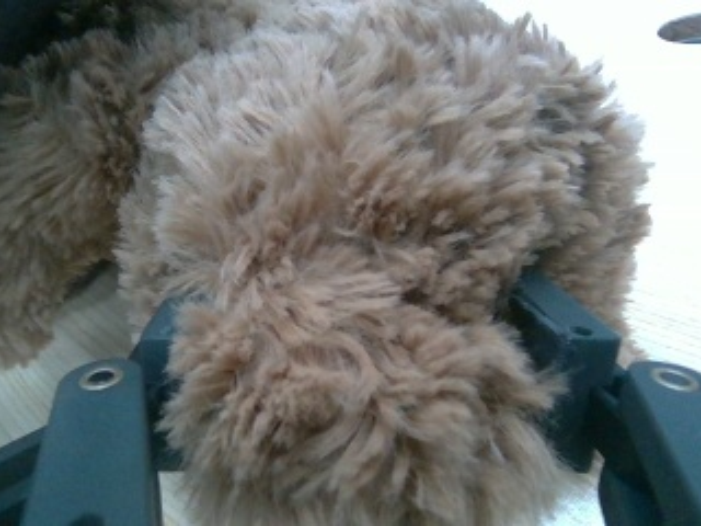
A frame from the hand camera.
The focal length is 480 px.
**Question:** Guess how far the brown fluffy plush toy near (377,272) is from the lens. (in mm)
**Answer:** 65 mm

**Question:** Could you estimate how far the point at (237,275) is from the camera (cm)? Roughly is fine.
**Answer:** 6 cm

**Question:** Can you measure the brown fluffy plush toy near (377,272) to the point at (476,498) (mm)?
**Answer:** 32 mm

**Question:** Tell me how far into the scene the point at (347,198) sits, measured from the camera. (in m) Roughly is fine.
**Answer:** 0.07 m

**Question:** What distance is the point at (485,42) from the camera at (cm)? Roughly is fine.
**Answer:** 8 cm

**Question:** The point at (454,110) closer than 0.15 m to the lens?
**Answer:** yes

